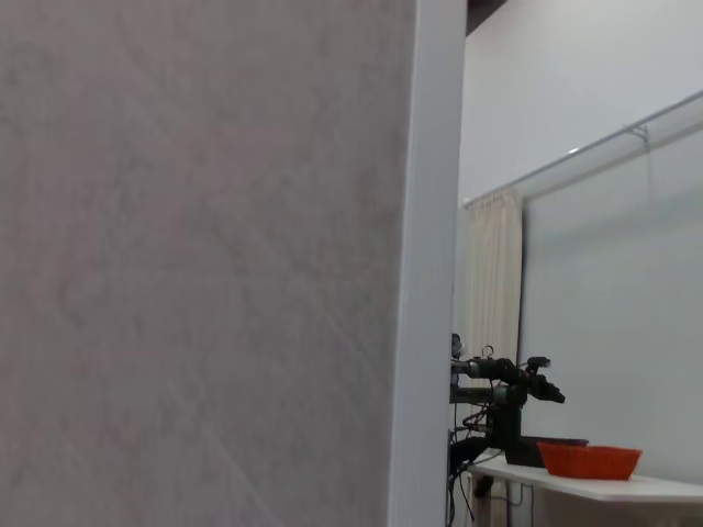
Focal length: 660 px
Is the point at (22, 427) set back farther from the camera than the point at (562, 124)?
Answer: no
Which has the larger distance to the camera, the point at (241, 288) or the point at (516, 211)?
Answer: point at (516, 211)
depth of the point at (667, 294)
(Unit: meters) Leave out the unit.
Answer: 2.630
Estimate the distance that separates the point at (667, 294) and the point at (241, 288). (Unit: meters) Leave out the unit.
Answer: 2.405
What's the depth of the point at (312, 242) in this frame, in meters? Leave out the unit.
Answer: 0.656
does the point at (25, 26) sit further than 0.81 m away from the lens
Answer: no
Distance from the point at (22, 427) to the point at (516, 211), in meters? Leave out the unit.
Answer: 3.240
